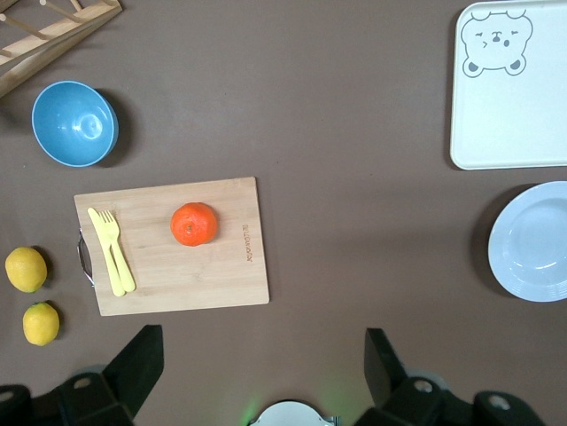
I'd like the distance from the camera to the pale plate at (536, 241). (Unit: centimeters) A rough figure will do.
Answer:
About 62 cm.
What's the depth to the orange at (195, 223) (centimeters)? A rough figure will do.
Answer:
About 56 cm.
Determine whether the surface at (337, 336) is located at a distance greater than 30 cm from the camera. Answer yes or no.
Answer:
Yes.
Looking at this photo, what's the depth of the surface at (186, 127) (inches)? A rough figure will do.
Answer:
About 24 in.
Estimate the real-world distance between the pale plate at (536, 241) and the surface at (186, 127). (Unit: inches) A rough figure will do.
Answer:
About 26 in.
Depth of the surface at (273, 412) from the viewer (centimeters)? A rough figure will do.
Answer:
About 69 cm.
